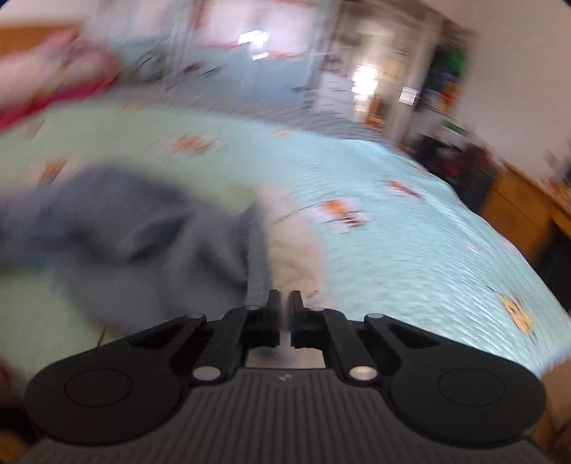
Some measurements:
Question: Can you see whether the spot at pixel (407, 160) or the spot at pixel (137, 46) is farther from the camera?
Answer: the spot at pixel (137, 46)

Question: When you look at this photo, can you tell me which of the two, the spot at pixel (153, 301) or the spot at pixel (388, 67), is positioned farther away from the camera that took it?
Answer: the spot at pixel (388, 67)

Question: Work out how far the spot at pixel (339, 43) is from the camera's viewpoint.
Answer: 2.24 meters

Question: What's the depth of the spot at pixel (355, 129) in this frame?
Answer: 1.41 meters

